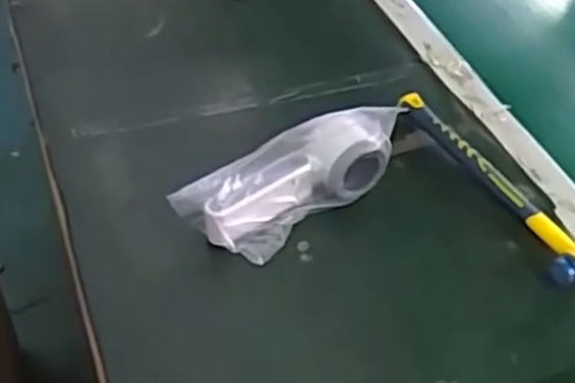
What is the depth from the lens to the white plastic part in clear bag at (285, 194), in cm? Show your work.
Opposite edges: (191, 224), (403, 107)
Real span across the view ≈ 20.2 cm
Apparent span = √((403 - 191)² + (224 - 107)²) = 242 px
Focal length ≈ 760 px
Distance = focal length × real span / apparent span = 760 × 20.2 / 242 = 63.4 cm
